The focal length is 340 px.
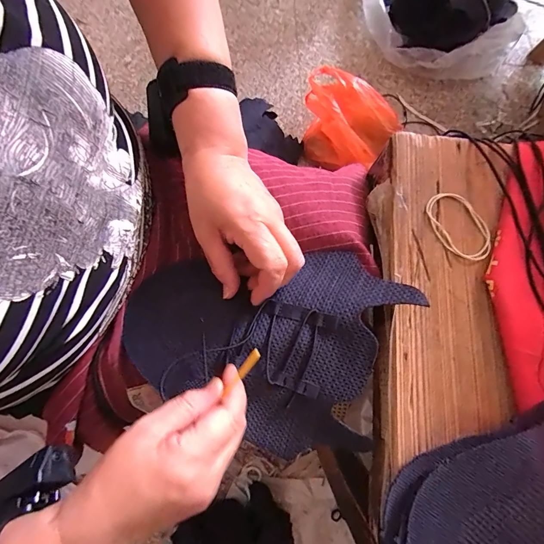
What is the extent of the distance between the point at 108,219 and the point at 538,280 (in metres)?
0.37

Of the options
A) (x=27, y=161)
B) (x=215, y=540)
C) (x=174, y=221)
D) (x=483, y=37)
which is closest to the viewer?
(x=27, y=161)

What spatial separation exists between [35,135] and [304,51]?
34.08 inches

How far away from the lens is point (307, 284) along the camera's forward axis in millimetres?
310

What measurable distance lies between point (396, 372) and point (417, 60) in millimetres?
848

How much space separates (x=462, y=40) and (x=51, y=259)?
1.04m

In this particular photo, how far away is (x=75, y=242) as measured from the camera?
0.23m

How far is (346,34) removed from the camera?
89.3 centimetres

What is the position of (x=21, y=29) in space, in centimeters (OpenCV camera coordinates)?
(-13.4, -13.0, 18.1)

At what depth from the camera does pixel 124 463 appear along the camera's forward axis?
0.22m

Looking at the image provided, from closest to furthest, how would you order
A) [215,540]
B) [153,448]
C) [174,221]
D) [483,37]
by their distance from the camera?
[153,448] → [174,221] → [215,540] → [483,37]

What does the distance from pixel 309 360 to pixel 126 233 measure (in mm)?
187

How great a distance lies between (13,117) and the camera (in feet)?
0.60

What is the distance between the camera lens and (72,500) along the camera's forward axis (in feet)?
0.71

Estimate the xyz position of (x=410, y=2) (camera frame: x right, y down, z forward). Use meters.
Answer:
(0.353, -0.687, 0.861)

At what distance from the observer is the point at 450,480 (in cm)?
25.9

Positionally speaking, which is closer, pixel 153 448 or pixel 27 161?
pixel 27 161

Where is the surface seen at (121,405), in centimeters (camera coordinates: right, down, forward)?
(-14.6, 12.9, 32.8)

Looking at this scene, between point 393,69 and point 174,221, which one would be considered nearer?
point 174,221

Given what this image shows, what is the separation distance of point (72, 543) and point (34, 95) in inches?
10.59

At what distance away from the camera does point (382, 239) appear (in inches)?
13.24

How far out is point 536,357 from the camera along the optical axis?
287 millimetres
